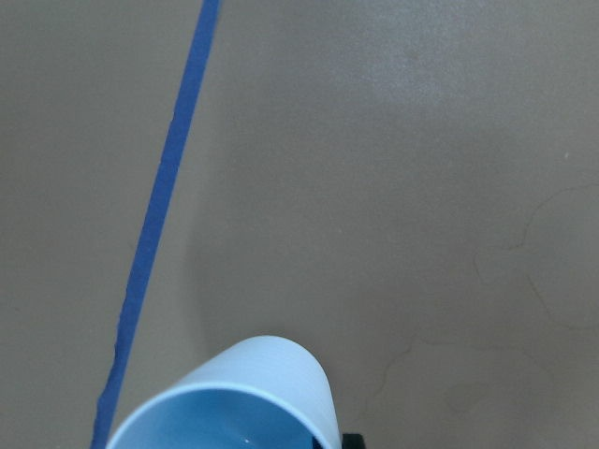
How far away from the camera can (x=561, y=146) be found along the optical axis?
0.203m

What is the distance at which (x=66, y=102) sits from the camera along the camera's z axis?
0.214 metres

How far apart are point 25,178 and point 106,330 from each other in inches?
3.41

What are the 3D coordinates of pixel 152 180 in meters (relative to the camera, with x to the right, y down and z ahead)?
(-0.073, -0.021, 0.213)

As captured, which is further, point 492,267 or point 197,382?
point 492,267

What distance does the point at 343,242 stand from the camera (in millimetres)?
208

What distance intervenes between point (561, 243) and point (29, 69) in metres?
0.273

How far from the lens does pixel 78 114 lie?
0.703 ft

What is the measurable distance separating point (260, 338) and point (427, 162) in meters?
0.115

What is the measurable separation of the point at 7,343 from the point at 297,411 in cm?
16.7

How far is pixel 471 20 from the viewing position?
20.4 centimetres

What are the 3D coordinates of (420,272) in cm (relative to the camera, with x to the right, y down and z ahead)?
(5.8, 2.4, 20.6)

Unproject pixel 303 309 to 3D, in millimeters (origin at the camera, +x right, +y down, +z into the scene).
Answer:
(2, 42, 209)

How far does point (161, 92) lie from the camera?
0.212 meters

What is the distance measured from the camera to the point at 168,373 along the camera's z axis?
213 mm

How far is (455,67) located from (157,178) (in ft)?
0.502

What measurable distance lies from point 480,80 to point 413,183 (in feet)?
0.190

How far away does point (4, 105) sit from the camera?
21.6 cm

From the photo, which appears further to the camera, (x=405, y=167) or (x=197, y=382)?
(x=405, y=167)

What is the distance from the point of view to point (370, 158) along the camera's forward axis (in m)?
0.207

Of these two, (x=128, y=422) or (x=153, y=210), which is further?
(x=153, y=210)
